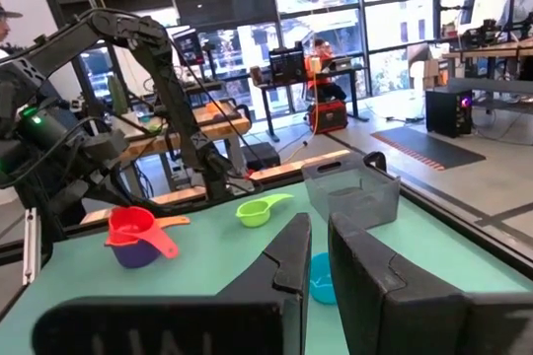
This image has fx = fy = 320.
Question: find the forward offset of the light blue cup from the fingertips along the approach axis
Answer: Along the tool axis, the light blue cup sits beyond the tool tip by 25.4 centimeters.

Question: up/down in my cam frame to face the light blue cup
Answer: To line up on the light blue cup, the camera view shows the gripper should go down.

